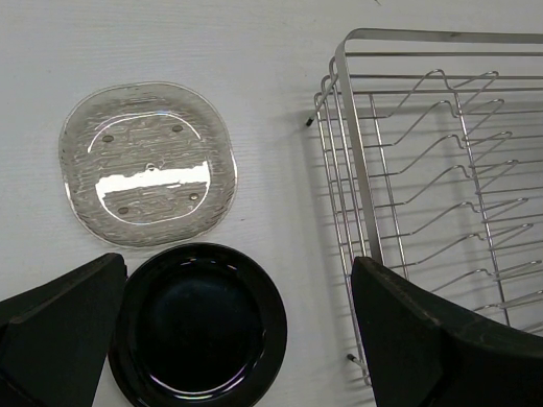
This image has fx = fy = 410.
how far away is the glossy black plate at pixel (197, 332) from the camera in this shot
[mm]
About 340 mm
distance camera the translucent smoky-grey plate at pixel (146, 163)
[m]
About 0.364 m
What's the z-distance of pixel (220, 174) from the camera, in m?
About 0.382 m
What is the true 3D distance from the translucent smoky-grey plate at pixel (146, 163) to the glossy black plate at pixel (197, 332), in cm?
About 15.5 cm
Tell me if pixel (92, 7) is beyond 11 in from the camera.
Yes
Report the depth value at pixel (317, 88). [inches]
About 17.2 in
